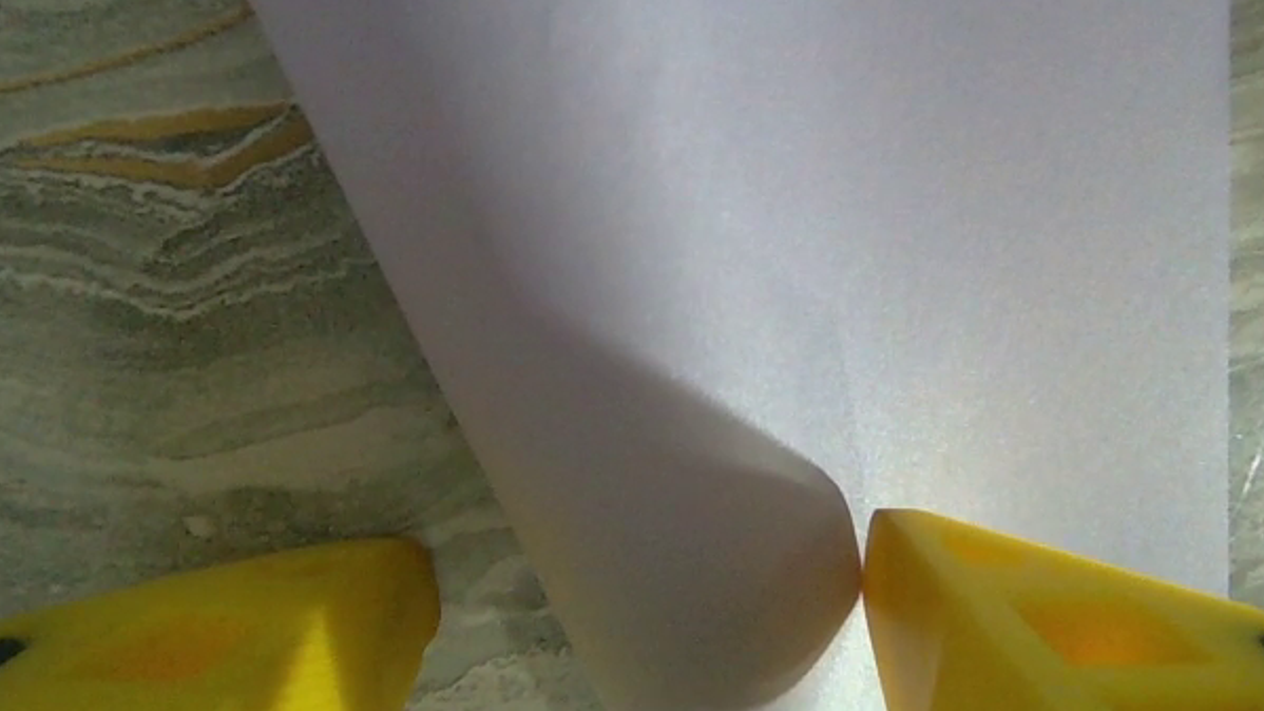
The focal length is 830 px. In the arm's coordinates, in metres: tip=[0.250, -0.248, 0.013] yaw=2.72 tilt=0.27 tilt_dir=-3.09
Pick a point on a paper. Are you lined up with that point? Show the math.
Paper: pixel (764, 89)
Spot straight below the gripper: (629, 559)
Gap right in the image ≈ 0.013 m
Gap up in the image ≈ 0.052 m
Image right, in the arm's axes = (cos(yaw), sin(yaw)) = (cos(2.72), sin(2.72)) = (-0.912, 0.409)
Image up, in the arm's axes = (-sin(yaw), cos(yaw)) = (-0.409, -0.912)
Move = gap right * image right + gap up * image up = 0.013 * (-0.912, 0.409) + 0.052 * (-0.409, -0.912) = (-0.033, -0.042) m
Target = tip + move = (0.250, -0.248) + (-0.033, -0.042) = (0.217, -0.290) m
Length of the move = sqrt((-0.033)^2 + (-0.042)^2) = 0.053 m
Lined up (within 0.02 m)? 0.053 >= 0.02, so no
